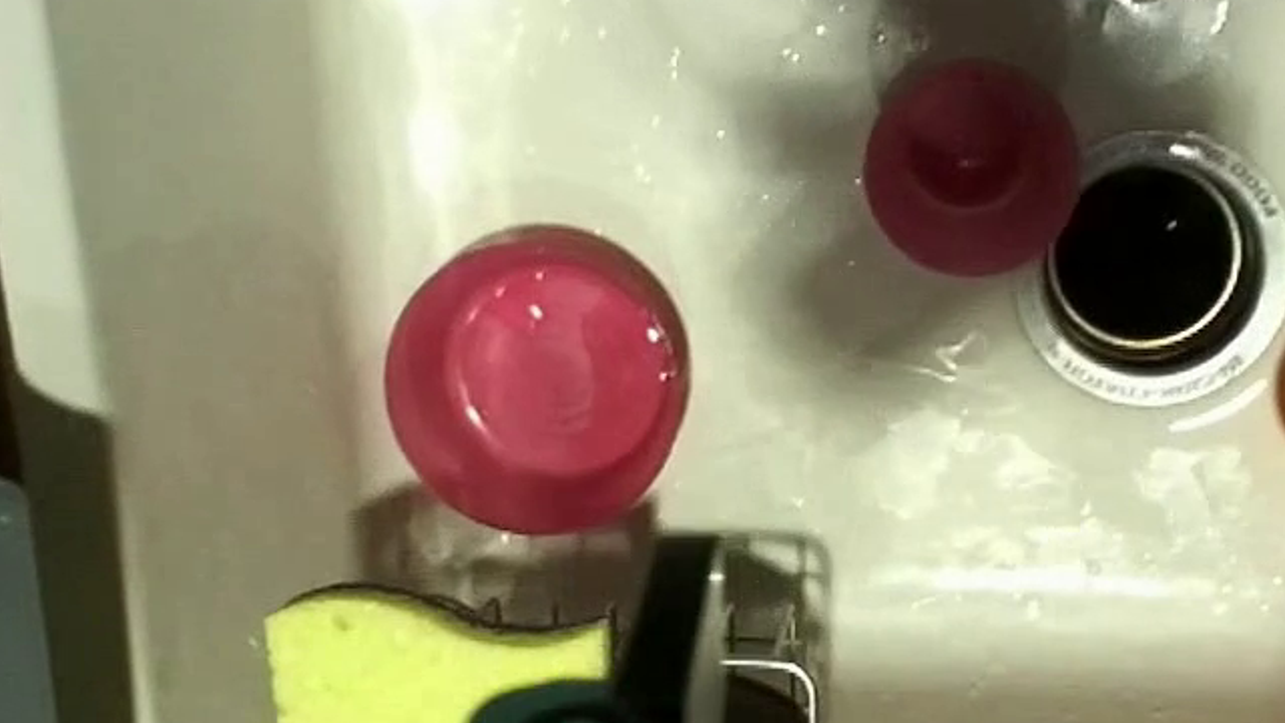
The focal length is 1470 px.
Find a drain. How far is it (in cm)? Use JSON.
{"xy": [1167, 272], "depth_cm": 60.1}
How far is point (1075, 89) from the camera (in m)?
0.59
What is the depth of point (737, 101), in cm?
60.2
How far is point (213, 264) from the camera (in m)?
0.53
